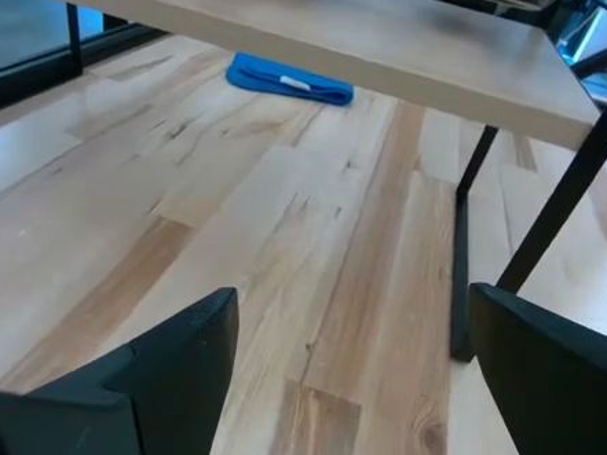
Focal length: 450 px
Lining my fingers up with the black leg near column 485, row 142 takes a sideways move of 14.2 cm right.
From where the picture was taken, the black leg near column 485, row 142 is about 38.8 cm away.
